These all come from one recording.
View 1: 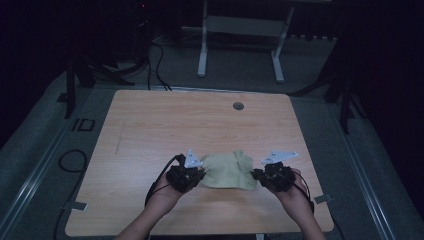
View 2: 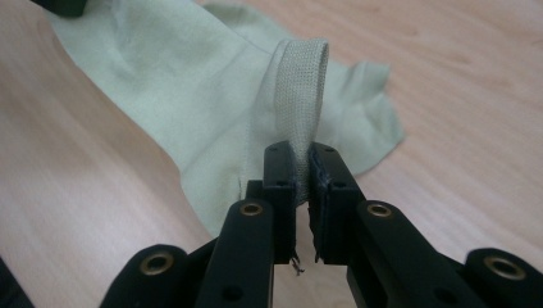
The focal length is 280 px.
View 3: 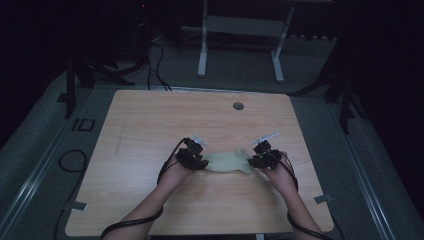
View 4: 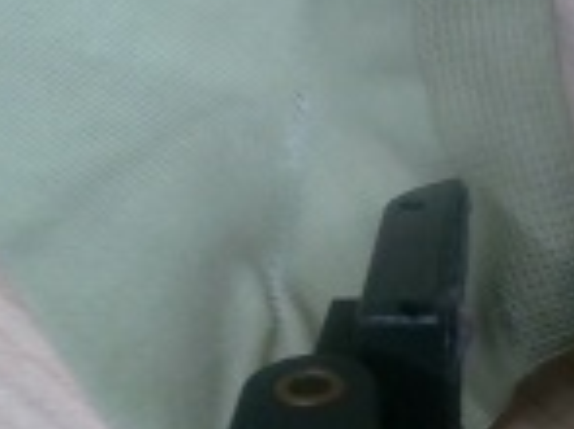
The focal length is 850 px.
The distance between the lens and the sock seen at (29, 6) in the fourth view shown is 0.126 metres.
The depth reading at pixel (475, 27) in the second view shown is 0.255 metres.
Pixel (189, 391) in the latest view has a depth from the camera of 0.105 metres.
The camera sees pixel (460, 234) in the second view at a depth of 0.185 metres.
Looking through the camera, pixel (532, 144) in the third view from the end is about 0.210 metres away.
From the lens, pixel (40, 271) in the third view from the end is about 0.178 metres away.
